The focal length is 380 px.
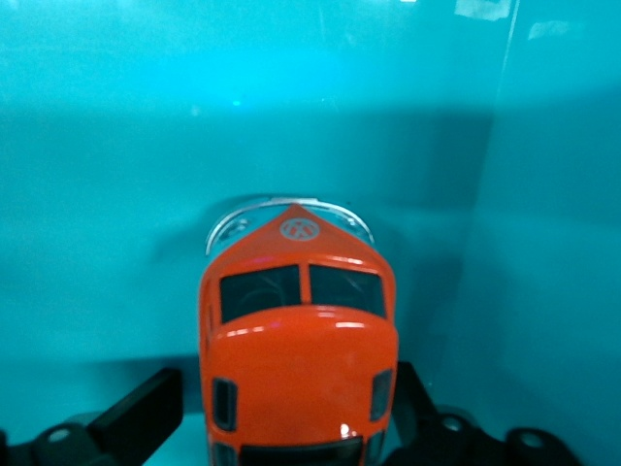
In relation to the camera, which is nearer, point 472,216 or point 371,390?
point 371,390

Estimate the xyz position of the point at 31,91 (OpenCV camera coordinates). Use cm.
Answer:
(-7.7, -3.9, 10.2)

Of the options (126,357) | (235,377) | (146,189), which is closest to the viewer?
(235,377)

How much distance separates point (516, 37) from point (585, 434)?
110 millimetres

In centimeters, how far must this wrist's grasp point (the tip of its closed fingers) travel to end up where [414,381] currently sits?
5.9

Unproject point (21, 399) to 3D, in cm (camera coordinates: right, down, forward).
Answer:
(-10.8, 6.1, 13.9)

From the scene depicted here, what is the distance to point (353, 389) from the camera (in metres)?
0.091

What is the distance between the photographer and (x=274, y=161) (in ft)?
0.384

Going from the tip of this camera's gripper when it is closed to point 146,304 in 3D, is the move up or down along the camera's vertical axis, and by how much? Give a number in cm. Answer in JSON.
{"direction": "up", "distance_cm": 3.5}

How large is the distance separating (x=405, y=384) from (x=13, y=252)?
0.441 ft

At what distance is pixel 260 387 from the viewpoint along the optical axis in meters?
0.088

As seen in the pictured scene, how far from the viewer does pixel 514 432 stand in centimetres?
9.8

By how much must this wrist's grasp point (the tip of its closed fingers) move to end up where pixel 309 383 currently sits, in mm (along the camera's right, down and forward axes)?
(10, -24, -74)

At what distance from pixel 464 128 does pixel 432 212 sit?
2.9 cm

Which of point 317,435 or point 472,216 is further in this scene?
point 472,216

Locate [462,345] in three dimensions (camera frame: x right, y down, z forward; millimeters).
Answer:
(57, 42, 143)

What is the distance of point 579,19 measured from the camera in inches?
3.59

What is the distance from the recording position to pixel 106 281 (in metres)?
0.126

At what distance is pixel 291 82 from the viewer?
0.109 meters

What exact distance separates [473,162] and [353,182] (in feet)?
0.134

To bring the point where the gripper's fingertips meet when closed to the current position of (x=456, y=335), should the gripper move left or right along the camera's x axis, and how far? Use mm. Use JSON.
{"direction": "right", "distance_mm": 67}

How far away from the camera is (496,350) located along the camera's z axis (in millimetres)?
125

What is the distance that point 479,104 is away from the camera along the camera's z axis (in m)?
0.117

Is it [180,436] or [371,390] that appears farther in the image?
[180,436]

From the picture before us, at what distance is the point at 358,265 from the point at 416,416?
5.3 cm

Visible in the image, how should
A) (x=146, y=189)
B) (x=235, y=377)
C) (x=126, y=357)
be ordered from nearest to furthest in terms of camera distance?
(x=235, y=377)
(x=146, y=189)
(x=126, y=357)

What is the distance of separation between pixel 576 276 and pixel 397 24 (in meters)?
0.083
